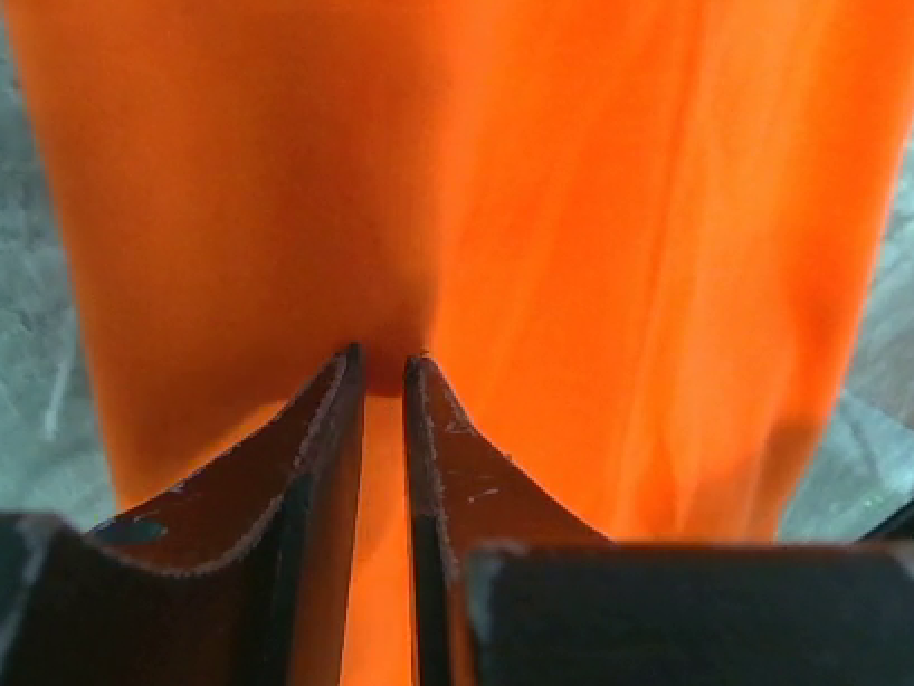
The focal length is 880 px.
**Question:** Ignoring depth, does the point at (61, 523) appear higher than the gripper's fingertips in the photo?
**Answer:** No.

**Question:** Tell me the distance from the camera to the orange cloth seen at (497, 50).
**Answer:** About 5.8 inches.

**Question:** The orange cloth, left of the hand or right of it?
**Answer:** Right.

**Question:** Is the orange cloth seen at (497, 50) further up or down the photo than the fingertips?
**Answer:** Up.

